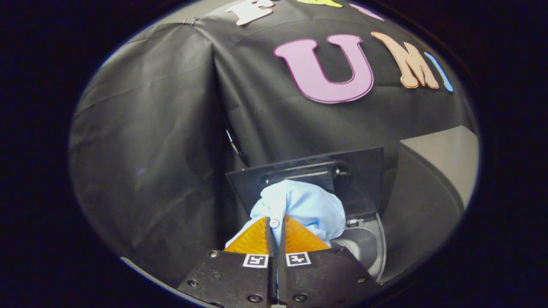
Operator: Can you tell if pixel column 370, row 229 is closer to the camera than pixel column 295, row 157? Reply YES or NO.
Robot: YES
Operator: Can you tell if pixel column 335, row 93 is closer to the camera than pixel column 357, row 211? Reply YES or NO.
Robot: NO
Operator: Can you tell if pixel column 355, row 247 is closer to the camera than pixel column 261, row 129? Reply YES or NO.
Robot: YES
